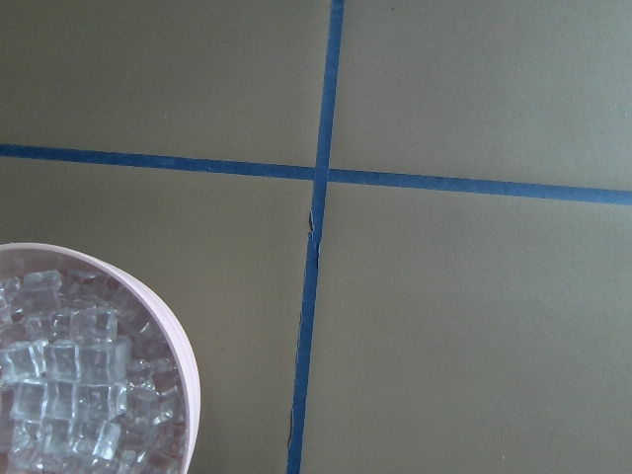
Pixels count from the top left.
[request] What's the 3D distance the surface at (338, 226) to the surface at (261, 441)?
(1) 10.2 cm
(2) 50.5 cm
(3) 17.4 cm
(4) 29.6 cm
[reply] 3
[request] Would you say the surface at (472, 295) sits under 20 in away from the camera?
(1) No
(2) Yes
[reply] 2
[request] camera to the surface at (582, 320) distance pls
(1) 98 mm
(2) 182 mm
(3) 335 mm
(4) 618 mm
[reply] 3
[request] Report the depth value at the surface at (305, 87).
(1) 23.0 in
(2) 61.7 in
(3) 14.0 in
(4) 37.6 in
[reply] 3
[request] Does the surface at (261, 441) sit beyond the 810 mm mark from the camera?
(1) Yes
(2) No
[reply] 2
